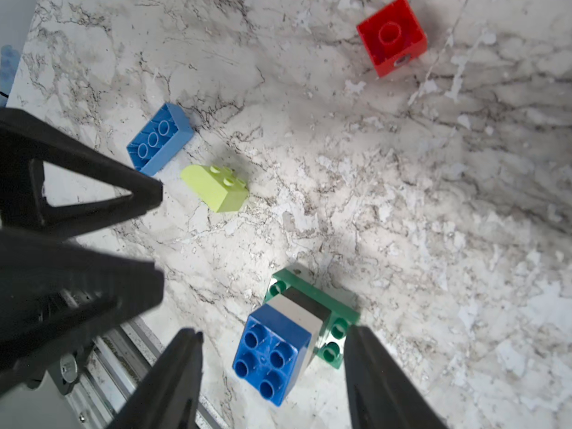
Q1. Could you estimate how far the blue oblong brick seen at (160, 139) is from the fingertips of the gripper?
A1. Approx. 225 mm.

